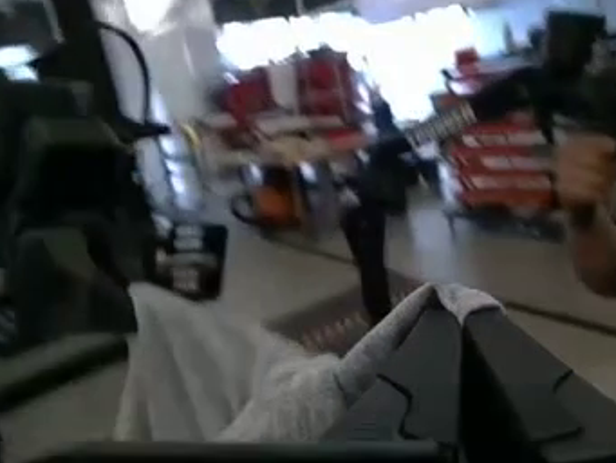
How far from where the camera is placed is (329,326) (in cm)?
364.5

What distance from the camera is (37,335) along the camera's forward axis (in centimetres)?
35.8

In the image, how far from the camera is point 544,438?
5.6cm

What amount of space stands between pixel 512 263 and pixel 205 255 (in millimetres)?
4040

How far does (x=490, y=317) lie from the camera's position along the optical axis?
90 millimetres

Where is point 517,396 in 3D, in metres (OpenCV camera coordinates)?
(0.024, 0.019, 0.065)

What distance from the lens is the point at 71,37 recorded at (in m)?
0.529

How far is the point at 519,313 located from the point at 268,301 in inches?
71.29

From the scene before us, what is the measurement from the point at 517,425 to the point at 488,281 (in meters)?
4.033

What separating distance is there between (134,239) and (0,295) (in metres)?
0.078

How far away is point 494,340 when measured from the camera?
0.080m

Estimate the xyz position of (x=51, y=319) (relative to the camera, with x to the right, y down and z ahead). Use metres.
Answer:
(-0.140, 0.049, 0.354)

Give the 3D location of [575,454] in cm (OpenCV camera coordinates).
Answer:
(2.4, 2.0, 5.0)

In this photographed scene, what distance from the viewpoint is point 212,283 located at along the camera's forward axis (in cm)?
42.9

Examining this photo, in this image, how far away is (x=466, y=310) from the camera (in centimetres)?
9.4

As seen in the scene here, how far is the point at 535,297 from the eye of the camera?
11.482 feet
